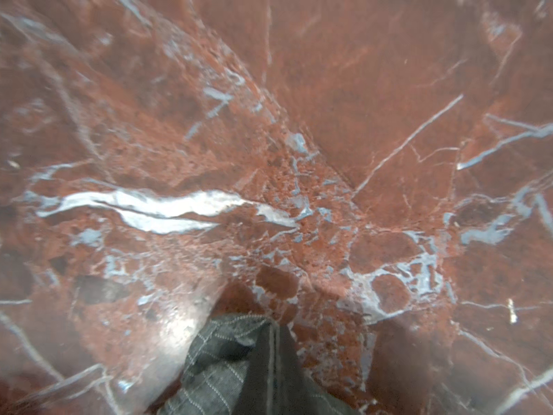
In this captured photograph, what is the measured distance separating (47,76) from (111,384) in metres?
0.145

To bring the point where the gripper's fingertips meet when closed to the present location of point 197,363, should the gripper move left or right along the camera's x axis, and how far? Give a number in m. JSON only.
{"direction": "left", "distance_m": 0.040}

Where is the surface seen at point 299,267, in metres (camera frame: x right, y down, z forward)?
(0.011, 0.027, 0.112)

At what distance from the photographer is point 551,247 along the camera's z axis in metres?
0.107

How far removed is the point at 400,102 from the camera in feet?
0.329

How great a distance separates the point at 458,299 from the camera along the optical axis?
0.112 m

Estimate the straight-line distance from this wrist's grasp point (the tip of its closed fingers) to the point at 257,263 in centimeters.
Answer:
3.2

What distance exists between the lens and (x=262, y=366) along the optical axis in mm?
71

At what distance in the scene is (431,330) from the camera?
114 mm

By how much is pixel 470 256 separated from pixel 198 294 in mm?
131

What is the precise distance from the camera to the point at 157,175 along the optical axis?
109 mm

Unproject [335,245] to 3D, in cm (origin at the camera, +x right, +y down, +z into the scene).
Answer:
(2.8, 1.7, 11.0)

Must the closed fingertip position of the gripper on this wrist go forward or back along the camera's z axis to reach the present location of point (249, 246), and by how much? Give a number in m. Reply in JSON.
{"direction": "forward", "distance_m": 0.017}

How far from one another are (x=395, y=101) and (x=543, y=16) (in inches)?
2.53

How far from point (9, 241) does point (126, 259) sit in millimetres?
59

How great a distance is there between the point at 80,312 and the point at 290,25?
16.3 centimetres

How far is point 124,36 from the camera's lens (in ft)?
0.330

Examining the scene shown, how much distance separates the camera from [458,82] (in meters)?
0.098

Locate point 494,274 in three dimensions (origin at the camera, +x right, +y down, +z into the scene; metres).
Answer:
(0.103, 0.029, 0.109)

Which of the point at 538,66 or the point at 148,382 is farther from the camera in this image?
the point at 148,382

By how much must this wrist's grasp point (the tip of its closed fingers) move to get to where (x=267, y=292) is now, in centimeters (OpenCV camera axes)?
(-0.4, -1.2, 2.0)

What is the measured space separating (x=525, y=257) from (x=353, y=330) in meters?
0.085

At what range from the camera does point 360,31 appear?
9.7 centimetres
